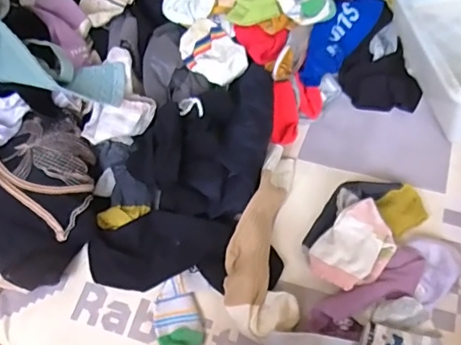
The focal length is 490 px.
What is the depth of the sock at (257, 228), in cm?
57.7
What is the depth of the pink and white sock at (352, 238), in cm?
54.3
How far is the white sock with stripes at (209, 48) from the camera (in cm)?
65.5
